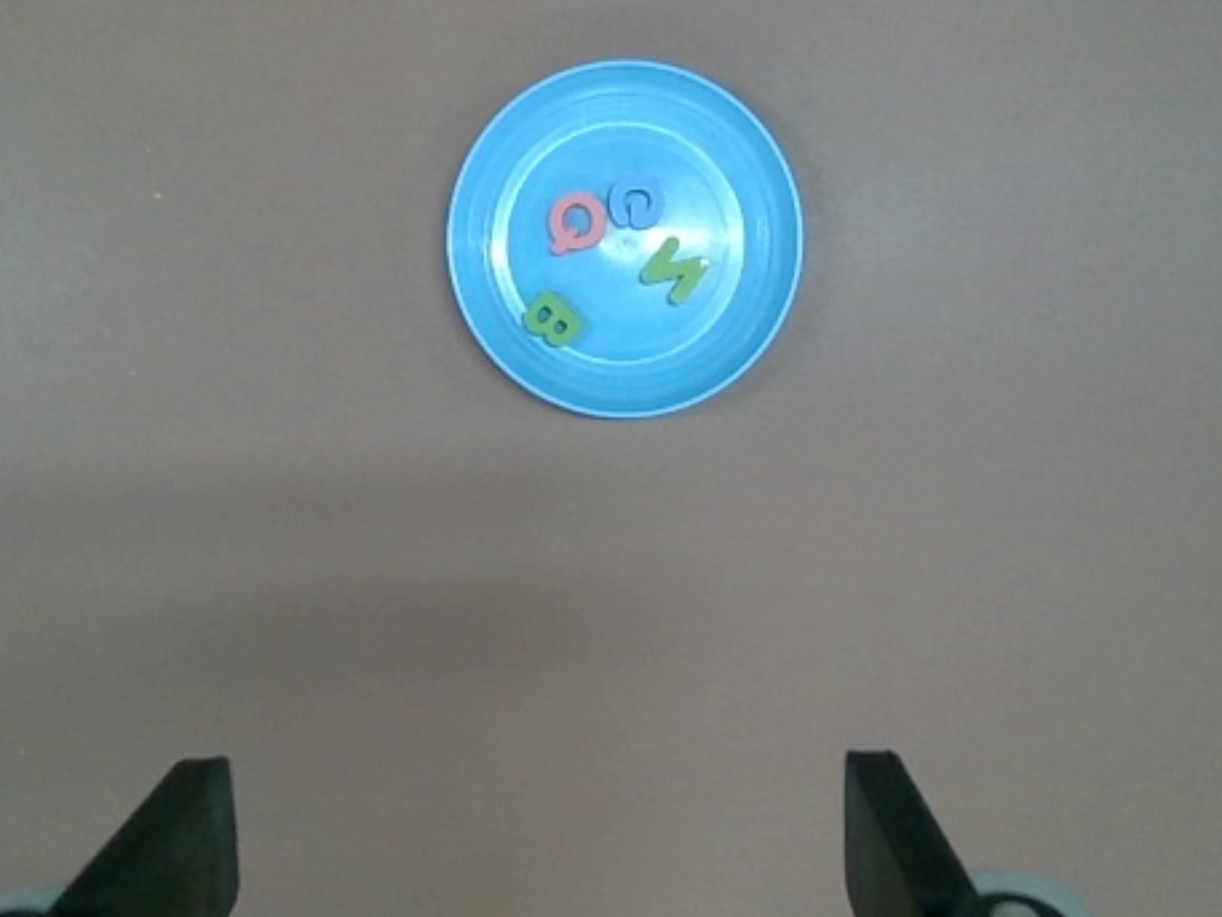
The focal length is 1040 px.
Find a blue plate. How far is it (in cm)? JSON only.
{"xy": [629, 217], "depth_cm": 59.1}
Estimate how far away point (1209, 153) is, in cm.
58.8
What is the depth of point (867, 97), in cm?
59.1
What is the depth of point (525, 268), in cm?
59.4
